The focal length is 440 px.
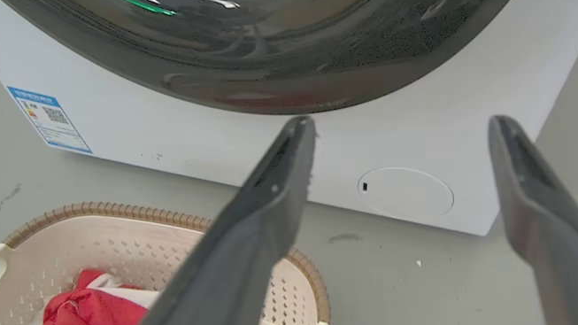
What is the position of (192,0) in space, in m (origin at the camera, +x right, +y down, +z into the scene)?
(-0.081, -0.136, 0.379)

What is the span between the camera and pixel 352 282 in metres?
0.549

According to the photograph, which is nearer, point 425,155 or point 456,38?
point 456,38

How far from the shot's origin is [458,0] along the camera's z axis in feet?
0.852

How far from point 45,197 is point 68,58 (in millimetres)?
244

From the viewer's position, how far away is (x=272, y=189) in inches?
3.87

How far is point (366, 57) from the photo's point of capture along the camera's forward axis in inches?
13.00

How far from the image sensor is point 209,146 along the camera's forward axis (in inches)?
22.39

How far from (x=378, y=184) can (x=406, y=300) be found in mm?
142

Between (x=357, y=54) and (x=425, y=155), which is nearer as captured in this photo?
(x=357, y=54)

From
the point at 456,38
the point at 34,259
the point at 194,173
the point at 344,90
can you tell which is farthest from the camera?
the point at 194,173

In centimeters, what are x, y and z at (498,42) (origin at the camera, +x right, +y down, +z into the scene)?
(16.2, -9.4, 31.2)

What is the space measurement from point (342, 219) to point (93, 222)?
28.2 centimetres

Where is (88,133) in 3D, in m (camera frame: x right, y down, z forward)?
(-0.255, -0.042, 0.638)

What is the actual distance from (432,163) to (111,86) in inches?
14.40

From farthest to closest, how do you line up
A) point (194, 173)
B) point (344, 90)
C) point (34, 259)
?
point (194, 173), point (34, 259), point (344, 90)

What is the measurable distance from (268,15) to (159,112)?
9.33 inches

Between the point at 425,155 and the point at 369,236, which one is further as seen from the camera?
the point at 369,236

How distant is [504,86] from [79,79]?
0.464m

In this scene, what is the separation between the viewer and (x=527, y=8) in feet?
0.926

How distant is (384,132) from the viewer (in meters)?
0.439

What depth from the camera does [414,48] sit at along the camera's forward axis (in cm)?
30.2

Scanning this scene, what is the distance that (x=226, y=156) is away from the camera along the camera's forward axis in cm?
57.4
